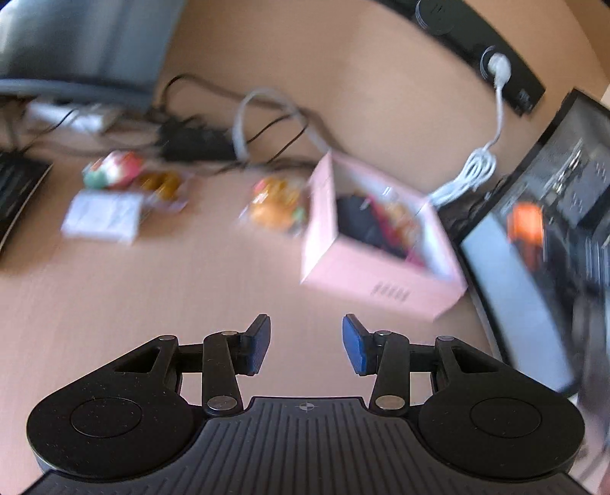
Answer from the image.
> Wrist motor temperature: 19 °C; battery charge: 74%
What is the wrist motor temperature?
The wrist motor temperature is 19 °C.
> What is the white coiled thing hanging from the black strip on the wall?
A power cord with a plug
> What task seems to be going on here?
The robot may be about to pick up small packaged items from the desk, perhaps to put them in a box.
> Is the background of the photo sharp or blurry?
Somewhat blurry
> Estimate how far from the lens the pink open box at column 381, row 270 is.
291 mm
